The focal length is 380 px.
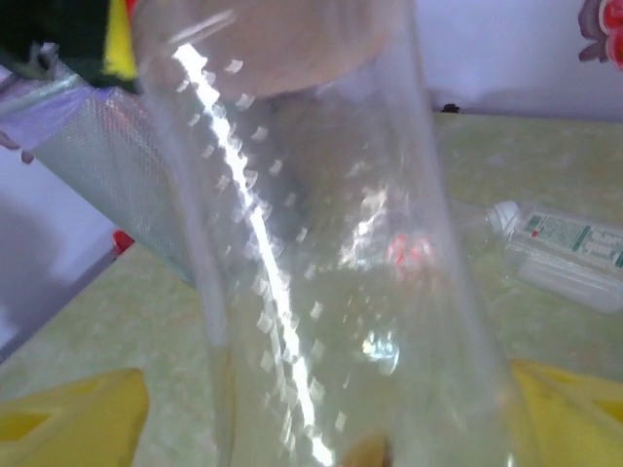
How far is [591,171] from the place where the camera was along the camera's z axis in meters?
0.39

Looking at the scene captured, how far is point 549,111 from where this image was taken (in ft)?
1.55

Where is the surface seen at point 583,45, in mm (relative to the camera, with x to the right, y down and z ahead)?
(290, -203, 403)

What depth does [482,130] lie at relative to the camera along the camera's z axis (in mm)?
493

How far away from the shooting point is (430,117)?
55.9 centimetres

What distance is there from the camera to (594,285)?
272mm

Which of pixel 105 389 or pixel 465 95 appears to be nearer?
pixel 105 389

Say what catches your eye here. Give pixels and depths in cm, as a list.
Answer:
- pale-labelled bottle (569, 255): 27.6 cm

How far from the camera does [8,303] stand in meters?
0.59

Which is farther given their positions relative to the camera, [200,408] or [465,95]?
[465,95]

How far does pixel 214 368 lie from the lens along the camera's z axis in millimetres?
395

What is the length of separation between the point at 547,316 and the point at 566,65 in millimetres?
302

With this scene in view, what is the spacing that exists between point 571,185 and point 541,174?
0.107 feet

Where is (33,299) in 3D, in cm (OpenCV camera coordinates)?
(-45.7, 10.6, 61.1)

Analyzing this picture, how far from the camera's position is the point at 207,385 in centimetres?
38.4

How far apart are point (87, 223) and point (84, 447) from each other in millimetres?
667

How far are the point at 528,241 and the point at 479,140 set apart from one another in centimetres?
23.0

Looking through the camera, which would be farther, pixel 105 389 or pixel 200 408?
pixel 200 408
